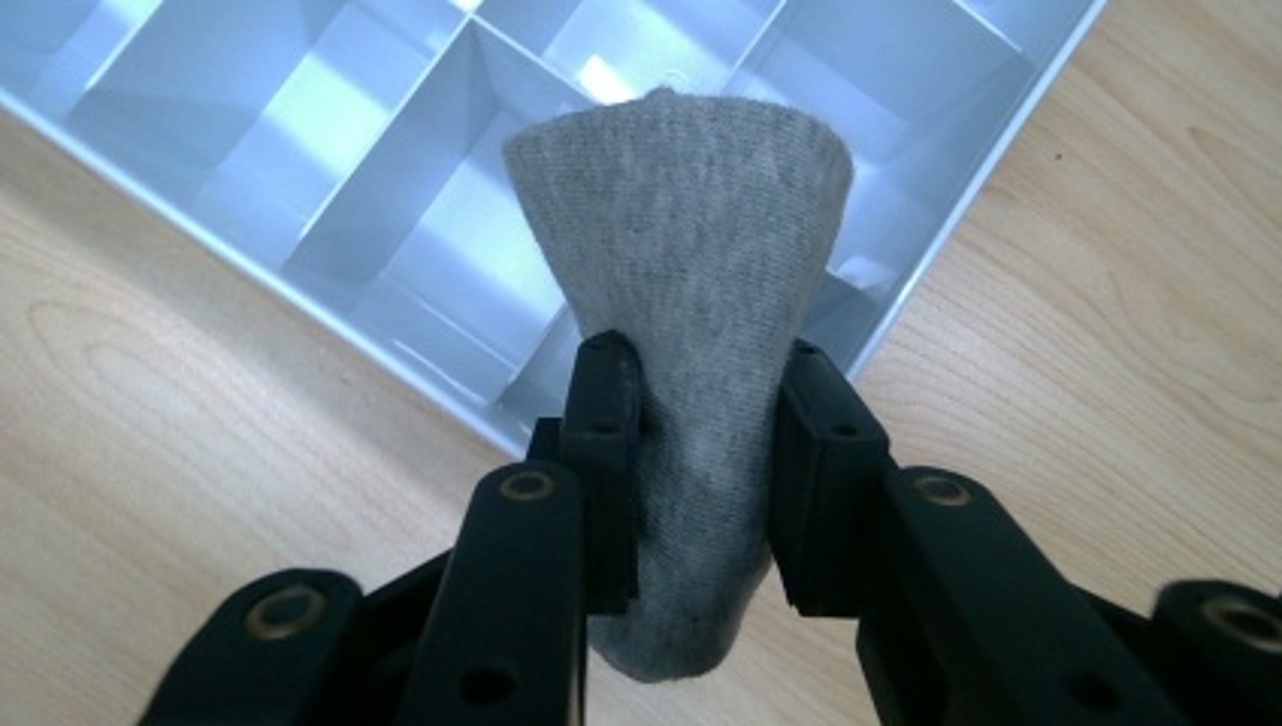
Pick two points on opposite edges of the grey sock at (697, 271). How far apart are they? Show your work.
True span ≈ 6.6 cm
Opposite edges: (666, 93), (753, 588)
Apparent span = sqrt((753 - 666)^2 + (588 - 93)^2) = 503 px
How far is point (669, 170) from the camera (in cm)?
7.6
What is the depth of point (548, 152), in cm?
8.4
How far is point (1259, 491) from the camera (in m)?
0.238
